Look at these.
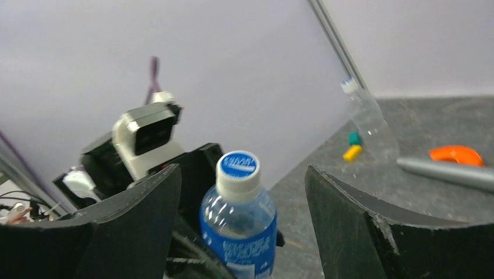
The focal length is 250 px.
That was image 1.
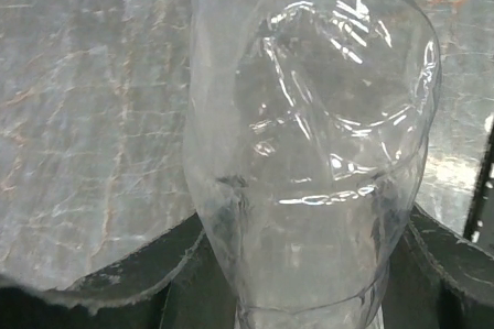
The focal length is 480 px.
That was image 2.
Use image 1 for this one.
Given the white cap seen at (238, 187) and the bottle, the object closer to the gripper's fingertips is the white cap.
